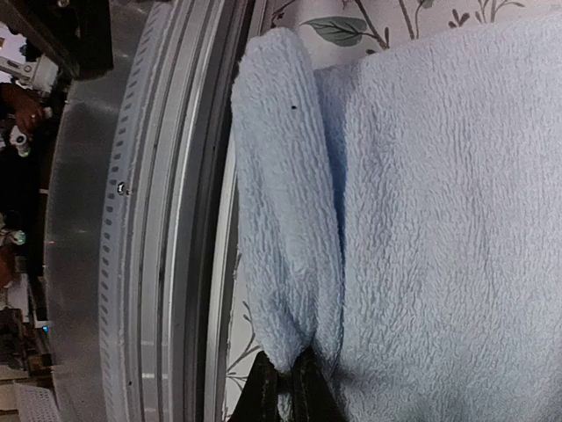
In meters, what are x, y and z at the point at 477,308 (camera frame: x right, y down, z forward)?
(0.048, 0.024, 0.060)

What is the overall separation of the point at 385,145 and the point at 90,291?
0.29 metres

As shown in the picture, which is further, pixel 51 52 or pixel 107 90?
pixel 107 90

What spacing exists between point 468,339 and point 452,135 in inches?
2.05

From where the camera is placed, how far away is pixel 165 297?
0.16 m

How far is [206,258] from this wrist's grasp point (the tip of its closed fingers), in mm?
92

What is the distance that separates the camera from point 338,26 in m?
0.11

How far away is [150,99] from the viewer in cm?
19.8

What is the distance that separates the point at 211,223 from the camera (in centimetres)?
17.0

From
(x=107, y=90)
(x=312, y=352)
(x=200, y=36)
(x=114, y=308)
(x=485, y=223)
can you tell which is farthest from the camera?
(x=107, y=90)

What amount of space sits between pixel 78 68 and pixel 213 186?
0.11m

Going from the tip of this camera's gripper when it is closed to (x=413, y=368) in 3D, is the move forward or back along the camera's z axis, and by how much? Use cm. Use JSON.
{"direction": "back", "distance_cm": 2.5}

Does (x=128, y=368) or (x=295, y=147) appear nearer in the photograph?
(x=295, y=147)

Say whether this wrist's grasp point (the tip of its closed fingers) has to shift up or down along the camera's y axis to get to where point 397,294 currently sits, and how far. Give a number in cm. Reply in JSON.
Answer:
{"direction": "up", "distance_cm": 3.0}

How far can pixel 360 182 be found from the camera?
81 millimetres

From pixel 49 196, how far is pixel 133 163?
0.45 m

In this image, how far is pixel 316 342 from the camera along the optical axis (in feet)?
0.27

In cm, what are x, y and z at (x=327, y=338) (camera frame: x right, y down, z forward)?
(1.3, 3.8, 8.1)

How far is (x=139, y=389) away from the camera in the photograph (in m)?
0.18

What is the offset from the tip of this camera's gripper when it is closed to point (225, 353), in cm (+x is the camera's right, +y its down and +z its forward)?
(-3.5, 3.3, 6.6)

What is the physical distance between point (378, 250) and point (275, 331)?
37mm

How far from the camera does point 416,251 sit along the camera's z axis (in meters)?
0.07

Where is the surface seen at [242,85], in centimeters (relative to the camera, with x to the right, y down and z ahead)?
(-1.2, -3.7, 8.4)

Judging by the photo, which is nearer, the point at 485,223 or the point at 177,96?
the point at 485,223

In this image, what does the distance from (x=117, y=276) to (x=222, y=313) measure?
103 millimetres

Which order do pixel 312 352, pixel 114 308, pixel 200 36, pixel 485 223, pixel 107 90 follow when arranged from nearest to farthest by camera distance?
pixel 485 223 < pixel 312 352 < pixel 200 36 < pixel 114 308 < pixel 107 90

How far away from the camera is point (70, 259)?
31.1cm
